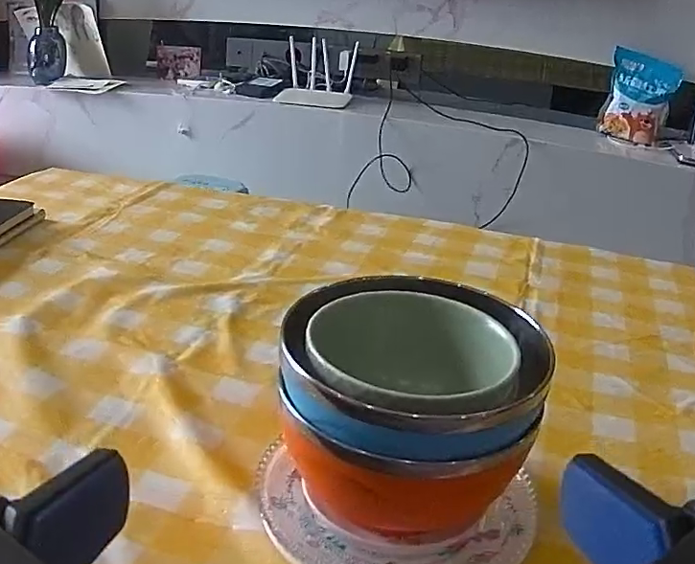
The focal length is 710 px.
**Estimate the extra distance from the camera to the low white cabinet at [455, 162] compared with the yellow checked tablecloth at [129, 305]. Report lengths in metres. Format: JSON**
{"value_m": 1.20}

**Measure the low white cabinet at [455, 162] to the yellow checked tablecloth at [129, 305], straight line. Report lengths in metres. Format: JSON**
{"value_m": 1.32}

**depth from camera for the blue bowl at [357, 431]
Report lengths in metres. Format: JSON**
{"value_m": 0.29}

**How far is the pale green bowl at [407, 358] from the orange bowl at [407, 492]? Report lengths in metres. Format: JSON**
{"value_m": 0.08}

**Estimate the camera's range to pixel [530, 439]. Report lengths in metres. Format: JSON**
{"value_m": 0.31}

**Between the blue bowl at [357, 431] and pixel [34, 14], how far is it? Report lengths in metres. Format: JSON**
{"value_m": 2.24}

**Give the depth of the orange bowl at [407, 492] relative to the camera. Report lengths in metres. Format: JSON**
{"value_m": 0.29}

